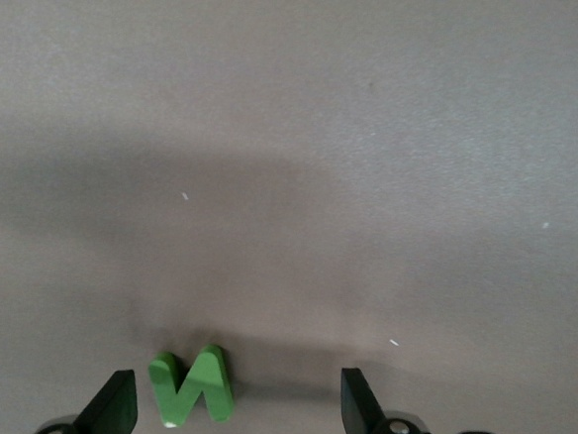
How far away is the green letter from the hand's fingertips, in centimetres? 1.5 cm.
